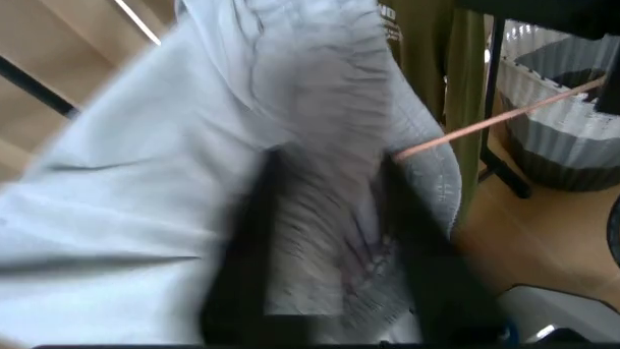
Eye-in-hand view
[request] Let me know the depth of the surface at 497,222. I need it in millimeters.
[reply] 1040
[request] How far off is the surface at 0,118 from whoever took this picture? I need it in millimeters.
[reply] 636
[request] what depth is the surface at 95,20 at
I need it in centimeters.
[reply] 58.4
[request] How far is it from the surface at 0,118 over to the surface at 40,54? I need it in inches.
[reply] 6.7
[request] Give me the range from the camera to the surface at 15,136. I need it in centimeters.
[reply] 67.2
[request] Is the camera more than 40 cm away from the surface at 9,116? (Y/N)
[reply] Y.
